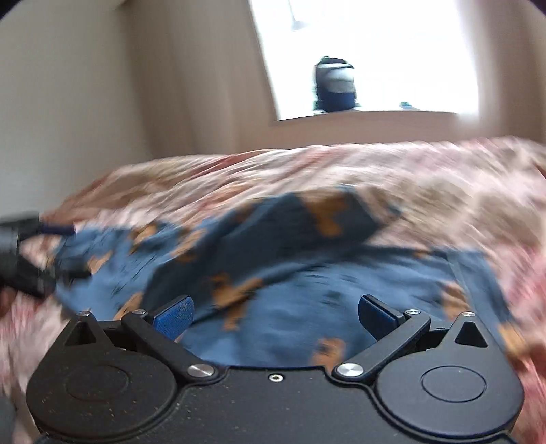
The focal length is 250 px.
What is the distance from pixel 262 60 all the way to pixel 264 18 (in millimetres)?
377

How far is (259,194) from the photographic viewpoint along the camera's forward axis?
0.41m

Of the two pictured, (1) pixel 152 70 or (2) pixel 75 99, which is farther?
(1) pixel 152 70

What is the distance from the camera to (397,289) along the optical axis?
0.17 m

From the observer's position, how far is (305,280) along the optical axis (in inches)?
7.88

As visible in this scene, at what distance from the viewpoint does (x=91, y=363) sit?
4.8 cm

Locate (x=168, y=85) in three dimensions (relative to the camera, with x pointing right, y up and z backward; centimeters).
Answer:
(-91.8, 129.1, -177.2)

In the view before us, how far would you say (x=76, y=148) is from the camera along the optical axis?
1504mm

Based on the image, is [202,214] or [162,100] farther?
[162,100]

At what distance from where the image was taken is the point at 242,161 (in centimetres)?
56.8

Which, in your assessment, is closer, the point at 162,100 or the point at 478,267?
the point at 478,267

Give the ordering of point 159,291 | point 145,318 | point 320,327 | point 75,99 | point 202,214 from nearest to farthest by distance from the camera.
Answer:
point 145,318 → point 320,327 → point 159,291 → point 202,214 → point 75,99

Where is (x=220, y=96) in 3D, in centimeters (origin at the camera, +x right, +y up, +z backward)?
(-40.8, 104.6, -167.9)

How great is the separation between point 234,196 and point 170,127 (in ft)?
6.57

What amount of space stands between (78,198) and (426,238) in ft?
3.18

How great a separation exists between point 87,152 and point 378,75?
2413 mm

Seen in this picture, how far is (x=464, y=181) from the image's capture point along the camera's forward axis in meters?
0.28

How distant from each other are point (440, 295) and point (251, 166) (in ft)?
1.47

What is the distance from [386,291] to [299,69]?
6.817 feet

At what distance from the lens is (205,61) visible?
155.0 centimetres

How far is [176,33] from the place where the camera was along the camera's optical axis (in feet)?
4.84

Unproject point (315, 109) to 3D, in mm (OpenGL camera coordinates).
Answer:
(303, 926, -1695)

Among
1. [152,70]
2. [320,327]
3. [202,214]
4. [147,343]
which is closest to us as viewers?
[147,343]
